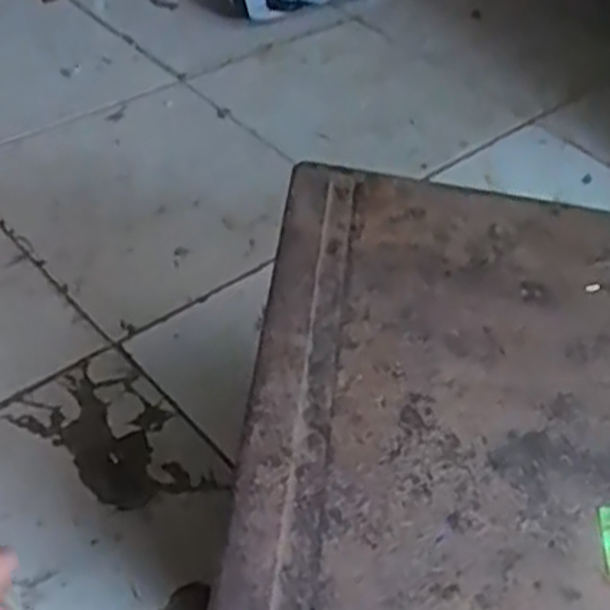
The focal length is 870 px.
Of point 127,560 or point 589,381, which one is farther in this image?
point 127,560

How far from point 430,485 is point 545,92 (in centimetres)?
82.5

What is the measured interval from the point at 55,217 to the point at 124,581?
37.1cm

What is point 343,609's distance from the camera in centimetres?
33.9

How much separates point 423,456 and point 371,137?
669 millimetres

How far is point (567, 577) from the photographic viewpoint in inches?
14.11

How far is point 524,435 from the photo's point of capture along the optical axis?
404 millimetres

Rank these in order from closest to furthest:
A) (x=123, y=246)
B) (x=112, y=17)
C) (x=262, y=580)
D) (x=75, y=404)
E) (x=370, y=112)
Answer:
(x=262, y=580) < (x=75, y=404) < (x=123, y=246) < (x=370, y=112) < (x=112, y=17)

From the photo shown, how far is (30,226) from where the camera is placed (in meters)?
0.805

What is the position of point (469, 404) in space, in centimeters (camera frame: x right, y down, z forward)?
(7.7, 4.6, 41.1)

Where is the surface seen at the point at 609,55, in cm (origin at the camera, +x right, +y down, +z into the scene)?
(40.9, -33.6, 116.1)

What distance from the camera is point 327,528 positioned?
36.1 cm

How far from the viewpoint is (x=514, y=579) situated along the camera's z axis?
35.6 centimetres

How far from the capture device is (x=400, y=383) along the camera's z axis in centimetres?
41.4

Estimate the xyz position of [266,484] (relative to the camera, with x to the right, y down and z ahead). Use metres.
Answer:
(-0.016, 0.075, 0.371)

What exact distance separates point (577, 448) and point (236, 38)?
0.849m

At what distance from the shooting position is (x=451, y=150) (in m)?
0.988

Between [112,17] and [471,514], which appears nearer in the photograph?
[471,514]

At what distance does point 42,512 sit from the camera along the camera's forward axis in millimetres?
602

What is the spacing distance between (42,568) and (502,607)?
34.3cm

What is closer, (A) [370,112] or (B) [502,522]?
(B) [502,522]

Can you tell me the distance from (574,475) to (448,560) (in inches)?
2.99

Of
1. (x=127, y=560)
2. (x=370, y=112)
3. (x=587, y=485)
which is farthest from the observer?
(x=370, y=112)
